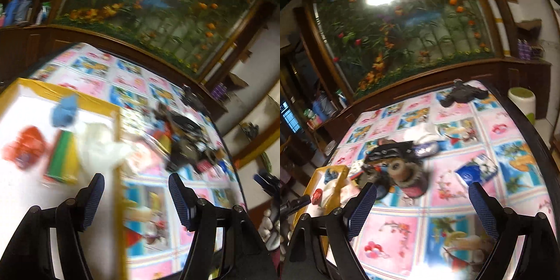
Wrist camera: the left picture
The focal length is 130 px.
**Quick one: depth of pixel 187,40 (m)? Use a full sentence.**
The z-distance from the camera to pixel 187,40 is 1.055 meters.

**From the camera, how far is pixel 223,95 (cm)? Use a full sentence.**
Pixel 223,95 appears at a camera distance of 142.7 centimeters.

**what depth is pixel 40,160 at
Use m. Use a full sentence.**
From the viewpoint of this photo, pixel 40,160 is 0.146 meters away.

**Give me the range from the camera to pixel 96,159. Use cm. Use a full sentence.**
Looking through the camera, pixel 96,159 is about 15.9 centimeters away.

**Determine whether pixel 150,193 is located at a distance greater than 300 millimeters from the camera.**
no

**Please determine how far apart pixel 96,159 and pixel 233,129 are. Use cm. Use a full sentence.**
Pixel 233,129 lies at a distance from pixel 96,159 of about 159.5 centimeters.

